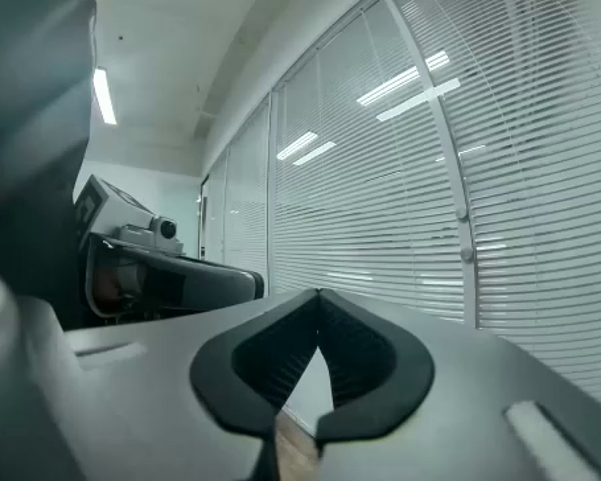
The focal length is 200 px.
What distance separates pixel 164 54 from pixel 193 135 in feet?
5.928

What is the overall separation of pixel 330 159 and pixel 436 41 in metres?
0.611

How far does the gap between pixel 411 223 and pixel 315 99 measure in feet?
2.670

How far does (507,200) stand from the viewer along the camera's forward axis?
30.7 cm

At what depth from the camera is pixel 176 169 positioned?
330.5 cm

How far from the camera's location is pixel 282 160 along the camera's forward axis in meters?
1.127

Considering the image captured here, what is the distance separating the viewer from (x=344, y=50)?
0.686 m

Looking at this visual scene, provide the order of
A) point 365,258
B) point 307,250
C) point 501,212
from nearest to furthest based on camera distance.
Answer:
point 501,212
point 365,258
point 307,250

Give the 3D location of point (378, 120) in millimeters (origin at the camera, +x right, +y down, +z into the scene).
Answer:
(277, -423, 592)

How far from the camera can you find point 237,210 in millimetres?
1753

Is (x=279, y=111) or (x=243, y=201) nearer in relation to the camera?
(x=279, y=111)

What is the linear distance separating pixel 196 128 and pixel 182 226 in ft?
5.949

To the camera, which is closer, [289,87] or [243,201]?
[289,87]

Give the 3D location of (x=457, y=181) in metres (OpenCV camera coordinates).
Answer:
(0.396, -0.133, 0.397)

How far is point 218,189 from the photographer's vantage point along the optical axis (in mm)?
2355

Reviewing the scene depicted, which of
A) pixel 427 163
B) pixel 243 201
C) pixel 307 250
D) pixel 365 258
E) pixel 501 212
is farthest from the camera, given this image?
pixel 243 201

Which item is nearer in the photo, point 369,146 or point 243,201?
point 369,146

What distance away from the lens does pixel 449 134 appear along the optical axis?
39.2cm

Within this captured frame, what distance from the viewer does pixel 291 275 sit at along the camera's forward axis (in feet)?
3.485

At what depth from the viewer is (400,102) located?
50.9 centimetres

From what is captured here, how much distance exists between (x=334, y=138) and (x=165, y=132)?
401.3 cm

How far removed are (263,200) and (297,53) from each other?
3.428 ft

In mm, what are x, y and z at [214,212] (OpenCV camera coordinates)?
(-1101, -333, 2463)
